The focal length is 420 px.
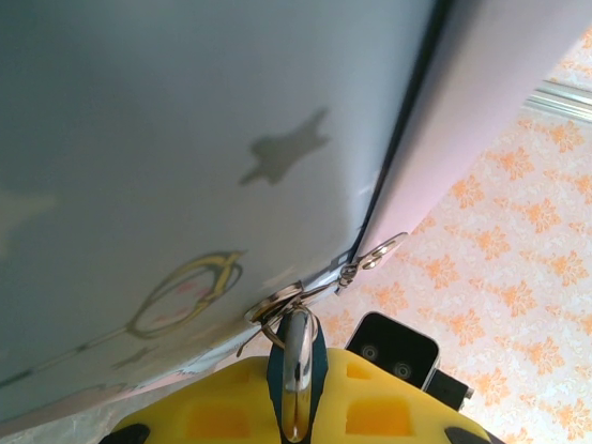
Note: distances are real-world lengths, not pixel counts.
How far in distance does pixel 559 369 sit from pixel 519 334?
0.07m

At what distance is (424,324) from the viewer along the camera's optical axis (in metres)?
0.67

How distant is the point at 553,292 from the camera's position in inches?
26.18

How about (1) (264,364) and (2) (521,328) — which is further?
(2) (521,328)

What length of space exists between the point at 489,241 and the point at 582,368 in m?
0.23

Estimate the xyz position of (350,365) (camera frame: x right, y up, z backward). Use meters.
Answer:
(0.011, -0.028, -0.083)

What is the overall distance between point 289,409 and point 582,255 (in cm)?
75.8

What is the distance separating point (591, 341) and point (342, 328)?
0.38 meters

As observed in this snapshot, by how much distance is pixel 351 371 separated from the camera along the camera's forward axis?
8.3 centimetres

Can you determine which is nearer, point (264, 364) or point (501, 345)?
point (264, 364)

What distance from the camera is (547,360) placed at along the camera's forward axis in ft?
2.12

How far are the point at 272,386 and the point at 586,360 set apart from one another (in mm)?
742

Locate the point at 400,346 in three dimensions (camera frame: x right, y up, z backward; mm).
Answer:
(53, -62, -211)

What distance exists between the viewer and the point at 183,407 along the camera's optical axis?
0.226 ft

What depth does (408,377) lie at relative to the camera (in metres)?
0.20

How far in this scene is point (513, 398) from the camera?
0.64 meters

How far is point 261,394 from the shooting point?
74 mm

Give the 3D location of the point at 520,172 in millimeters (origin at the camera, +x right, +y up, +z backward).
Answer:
(375, 82, -704)

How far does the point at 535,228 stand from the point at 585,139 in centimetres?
17.5

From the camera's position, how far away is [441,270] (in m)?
0.69

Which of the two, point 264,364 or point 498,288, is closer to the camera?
point 264,364
